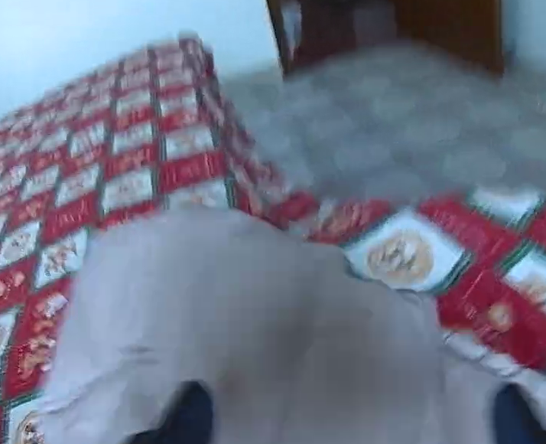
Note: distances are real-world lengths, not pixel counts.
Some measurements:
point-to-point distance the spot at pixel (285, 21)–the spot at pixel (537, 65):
130 centimetres
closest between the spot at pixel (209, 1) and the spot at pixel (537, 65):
the spot at pixel (537, 65)
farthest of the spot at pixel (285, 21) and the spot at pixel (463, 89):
the spot at pixel (285, 21)
